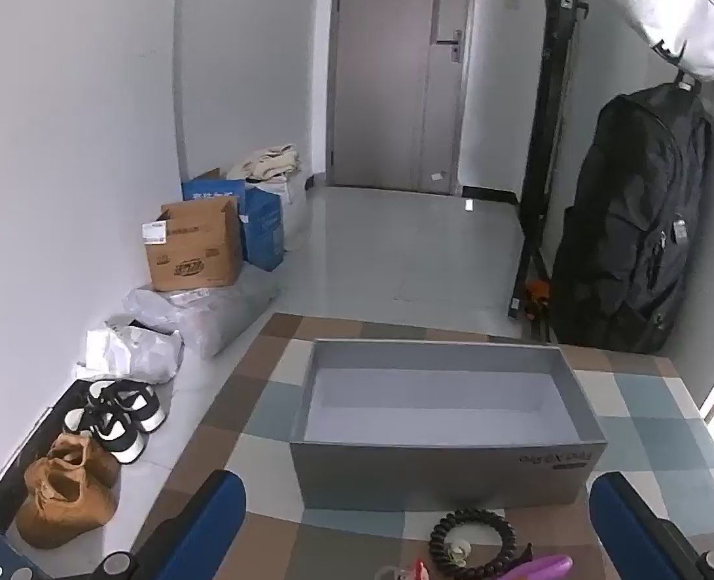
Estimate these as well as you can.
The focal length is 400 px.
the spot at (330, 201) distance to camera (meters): 2.37
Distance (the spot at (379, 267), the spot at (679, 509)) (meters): 1.40
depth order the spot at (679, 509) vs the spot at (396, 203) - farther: spot at (396, 203)
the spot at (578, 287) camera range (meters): 0.55
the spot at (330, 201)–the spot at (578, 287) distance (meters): 1.95
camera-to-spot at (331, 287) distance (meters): 1.41
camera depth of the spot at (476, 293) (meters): 1.38
